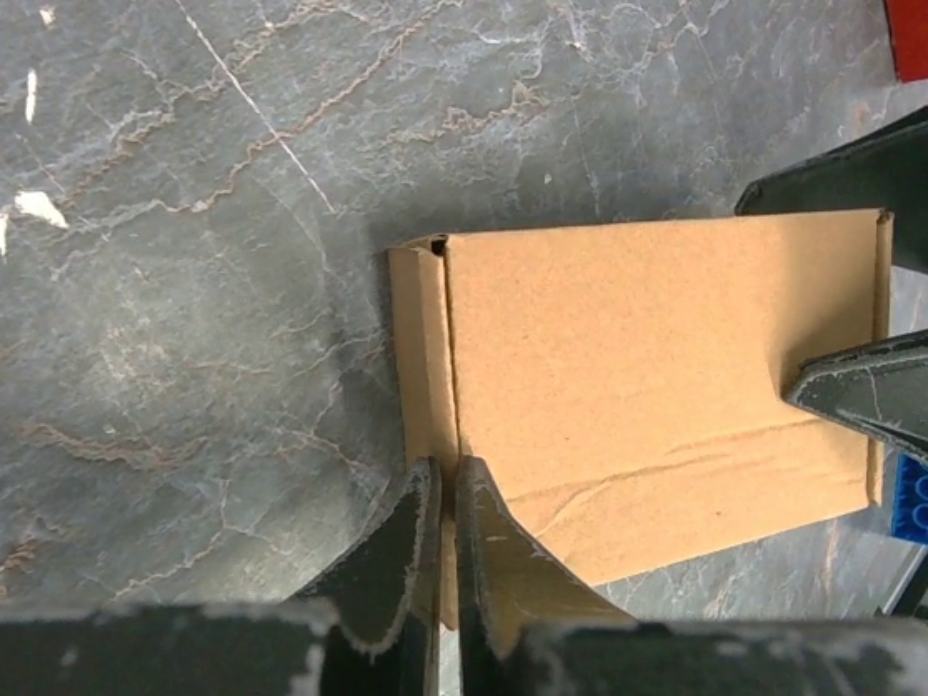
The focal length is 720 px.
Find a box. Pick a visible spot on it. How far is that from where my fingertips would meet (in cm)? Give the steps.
Where the fingertips would meet: at (448, 475), depth ≈ 14.9 cm
Box: at (605, 342), depth ≈ 15.8 cm
Forward = object depth - fingertip depth = 15.8 - 14.9 = 0.9 cm
Right of the fingertips ≈ 3.4 cm
Down from the fingertips ≈ -2.8 cm
Distance = √(forward² + right² + down²) = √(0.9² + 3.4² + (-2.8)²) = 4.5 cm
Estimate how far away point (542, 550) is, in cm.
9.5
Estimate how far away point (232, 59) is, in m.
0.134
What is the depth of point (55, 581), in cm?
12.3
